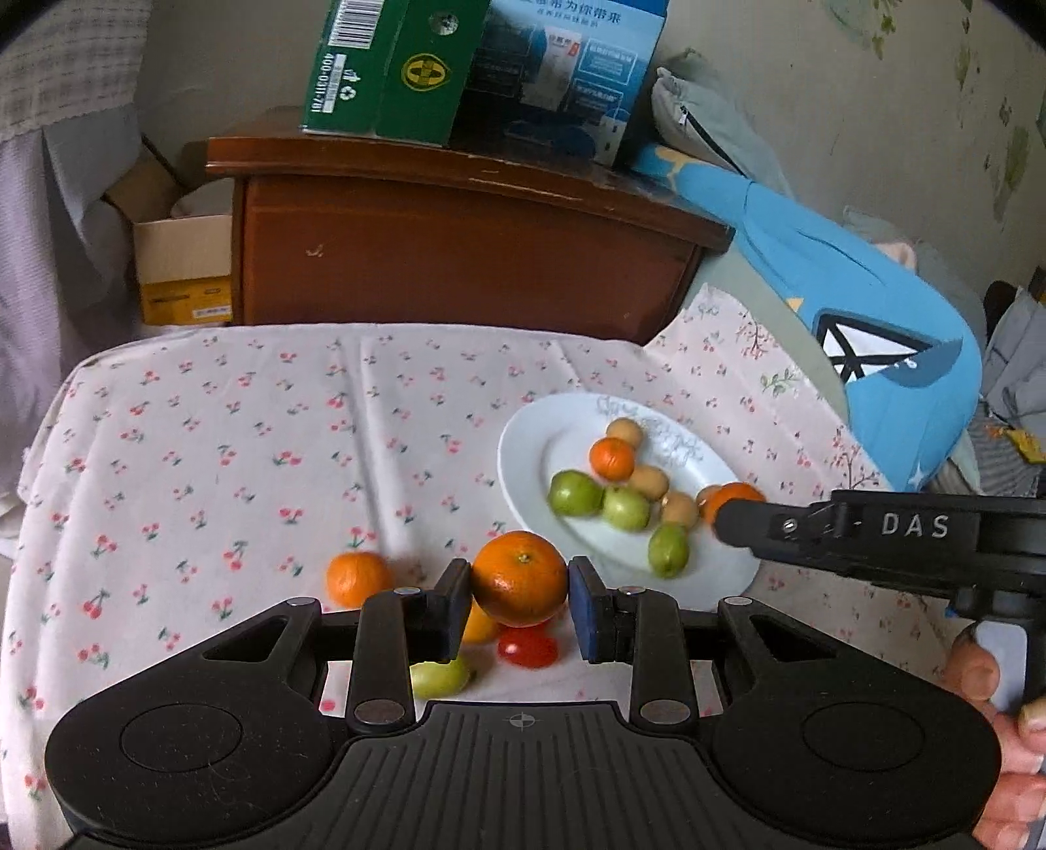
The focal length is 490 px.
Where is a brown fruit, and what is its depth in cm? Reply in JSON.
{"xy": [648, 479], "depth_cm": 32.2}
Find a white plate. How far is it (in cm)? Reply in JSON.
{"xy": [550, 435], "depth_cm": 35.3}
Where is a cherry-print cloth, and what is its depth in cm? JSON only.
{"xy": [197, 476], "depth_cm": 24.4}
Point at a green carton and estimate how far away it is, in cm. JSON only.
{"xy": [390, 69], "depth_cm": 25.4}
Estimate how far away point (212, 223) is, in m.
0.384
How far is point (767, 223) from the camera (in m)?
0.397
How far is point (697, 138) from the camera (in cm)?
45.5
